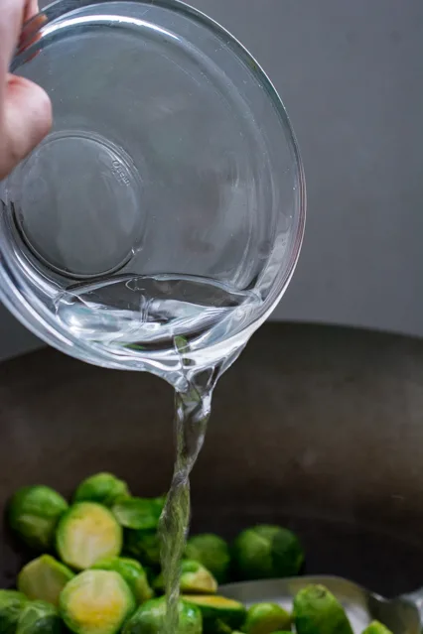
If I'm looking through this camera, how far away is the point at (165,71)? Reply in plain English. Somewhere near 50.0 centimeters.
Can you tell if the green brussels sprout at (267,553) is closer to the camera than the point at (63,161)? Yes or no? No
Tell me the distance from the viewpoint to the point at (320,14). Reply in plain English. Depth: 70.5 centimeters.
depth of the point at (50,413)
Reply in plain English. I'd estimate 64.8 centimeters.
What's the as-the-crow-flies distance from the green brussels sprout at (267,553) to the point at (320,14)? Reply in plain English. That's roughly 30.1 centimeters.
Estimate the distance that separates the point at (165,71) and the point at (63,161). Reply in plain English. They're about 5.4 centimeters apart.
